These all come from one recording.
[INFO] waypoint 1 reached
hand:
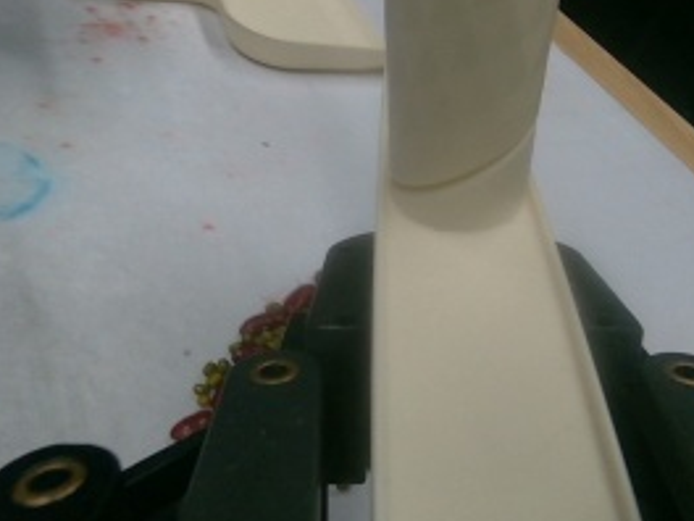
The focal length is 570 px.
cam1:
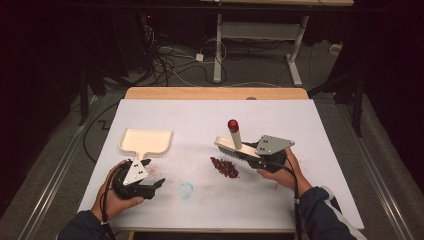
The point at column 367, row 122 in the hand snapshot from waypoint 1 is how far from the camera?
In camera coordinates, the point at column 367, row 122 in the hand snapshot from waypoint 1 has a depth of 311 mm.
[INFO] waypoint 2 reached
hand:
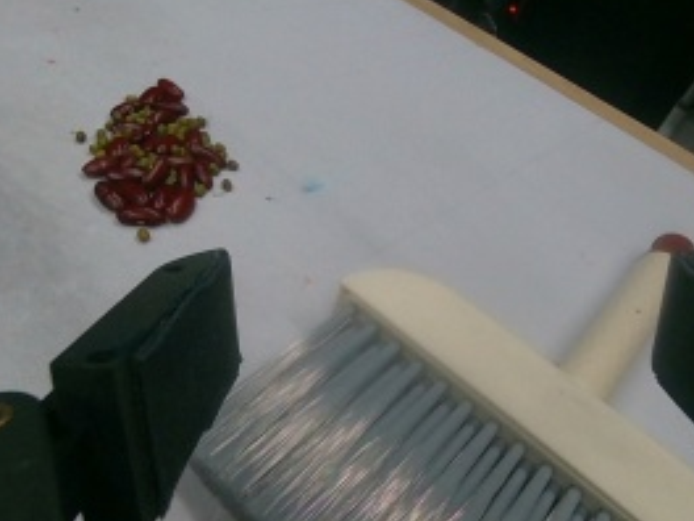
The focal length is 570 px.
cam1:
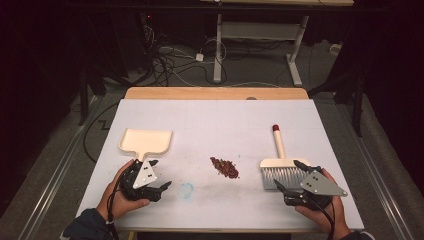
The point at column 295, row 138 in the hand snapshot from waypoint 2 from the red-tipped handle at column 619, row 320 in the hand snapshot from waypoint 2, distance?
The distance from the point at column 295, row 138 in the hand snapshot from waypoint 2 to the red-tipped handle at column 619, row 320 in the hand snapshot from waypoint 2 is 174 mm.
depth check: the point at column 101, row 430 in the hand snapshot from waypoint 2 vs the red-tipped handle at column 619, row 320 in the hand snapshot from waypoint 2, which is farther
In terms of distance to the camera, between the point at column 101, row 430 in the hand snapshot from waypoint 2 and the red-tipped handle at column 619, row 320 in the hand snapshot from waypoint 2 the larger belongs to the red-tipped handle at column 619, row 320 in the hand snapshot from waypoint 2.
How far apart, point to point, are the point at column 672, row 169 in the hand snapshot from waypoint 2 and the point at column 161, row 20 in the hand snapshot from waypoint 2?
The 3D distance between the point at column 672, row 169 in the hand snapshot from waypoint 2 and the point at column 161, row 20 in the hand snapshot from waypoint 2 comes to 346 mm.
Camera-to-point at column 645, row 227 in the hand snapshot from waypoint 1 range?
The point at column 645, row 227 in the hand snapshot from waypoint 1 appears at a camera distance of 302 mm.
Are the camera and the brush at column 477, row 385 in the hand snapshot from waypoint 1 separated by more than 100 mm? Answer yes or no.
No.
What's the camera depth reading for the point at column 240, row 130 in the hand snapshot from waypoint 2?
The camera is separated from the point at column 240, row 130 in the hand snapshot from waypoint 2 by 280 mm.
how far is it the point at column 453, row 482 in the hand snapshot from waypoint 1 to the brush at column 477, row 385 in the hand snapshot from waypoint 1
As the crow flies, the point at column 453, row 482 in the hand snapshot from waypoint 1 to the brush at column 477, row 385 in the hand snapshot from waypoint 1 is 13 mm.
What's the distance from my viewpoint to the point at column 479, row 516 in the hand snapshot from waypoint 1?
The point at column 479, row 516 in the hand snapshot from waypoint 1 appears at a camera distance of 63 mm.
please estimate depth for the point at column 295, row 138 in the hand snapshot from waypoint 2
Seen from the camera, the point at column 295, row 138 in the hand snapshot from waypoint 2 lies at a depth of 287 mm.
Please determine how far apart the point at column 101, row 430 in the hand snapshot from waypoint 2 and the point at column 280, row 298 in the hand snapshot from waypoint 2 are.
The distance from the point at column 101, row 430 in the hand snapshot from waypoint 2 to the point at column 280, row 298 in the hand snapshot from waypoint 2 is 140 mm.
